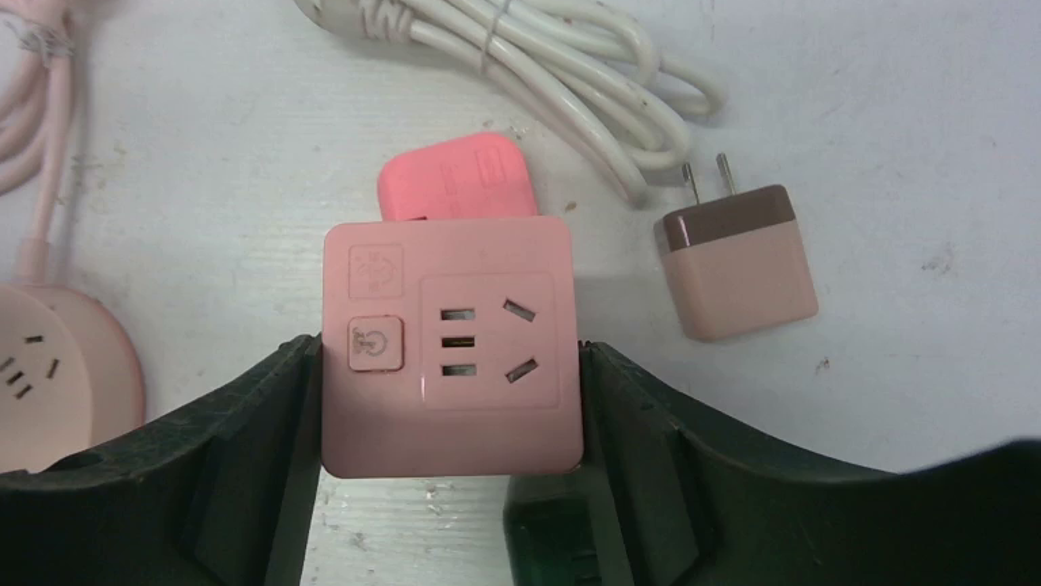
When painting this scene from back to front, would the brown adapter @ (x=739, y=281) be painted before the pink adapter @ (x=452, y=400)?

yes

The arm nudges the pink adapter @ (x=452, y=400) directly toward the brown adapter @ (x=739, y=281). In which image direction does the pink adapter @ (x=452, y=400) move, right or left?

right

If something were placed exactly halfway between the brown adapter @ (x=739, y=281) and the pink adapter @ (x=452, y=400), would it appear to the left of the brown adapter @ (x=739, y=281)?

yes

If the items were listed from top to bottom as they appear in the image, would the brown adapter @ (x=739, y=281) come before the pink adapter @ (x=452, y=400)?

yes

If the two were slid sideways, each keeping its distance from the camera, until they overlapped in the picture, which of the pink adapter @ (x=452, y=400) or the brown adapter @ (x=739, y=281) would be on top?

the pink adapter

